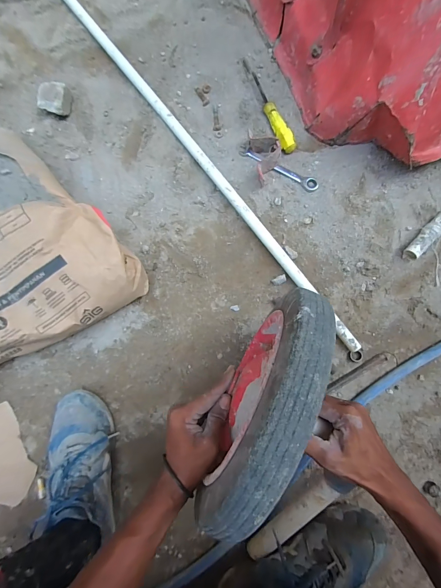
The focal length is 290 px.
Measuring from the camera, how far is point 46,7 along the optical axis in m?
0.612

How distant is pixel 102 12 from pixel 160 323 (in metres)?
0.640

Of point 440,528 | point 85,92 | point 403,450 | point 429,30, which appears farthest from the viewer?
point 85,92

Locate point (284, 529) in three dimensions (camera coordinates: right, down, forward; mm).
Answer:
(95, 356, 423)

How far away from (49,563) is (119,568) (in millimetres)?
171

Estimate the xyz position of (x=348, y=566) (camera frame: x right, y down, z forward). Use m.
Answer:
(0.187, 0.398, 0.409)

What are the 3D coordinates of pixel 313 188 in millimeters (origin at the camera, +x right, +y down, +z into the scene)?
(176, -199, 561)

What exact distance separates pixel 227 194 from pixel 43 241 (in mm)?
317

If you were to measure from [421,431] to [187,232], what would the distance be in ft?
1.802

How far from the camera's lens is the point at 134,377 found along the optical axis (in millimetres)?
521

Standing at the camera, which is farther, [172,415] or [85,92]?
[85,92]

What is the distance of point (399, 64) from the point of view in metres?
0.447

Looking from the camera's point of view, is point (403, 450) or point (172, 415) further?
point (403, 450)

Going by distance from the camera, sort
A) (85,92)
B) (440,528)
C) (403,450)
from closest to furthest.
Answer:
(440,528) → (403,450) → (85,92)

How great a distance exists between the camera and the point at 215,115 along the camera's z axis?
1.913 ft

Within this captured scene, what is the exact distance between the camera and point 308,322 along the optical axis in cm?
26.9

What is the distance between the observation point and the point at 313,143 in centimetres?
58.2

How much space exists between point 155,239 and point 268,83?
1.257 feet

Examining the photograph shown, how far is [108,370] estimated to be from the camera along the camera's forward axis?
52.3 cm

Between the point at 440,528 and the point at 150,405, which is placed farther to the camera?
the point at 150,405

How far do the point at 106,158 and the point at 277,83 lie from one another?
369mm

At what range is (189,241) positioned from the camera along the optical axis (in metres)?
0.558

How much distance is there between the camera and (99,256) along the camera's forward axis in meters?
0.446
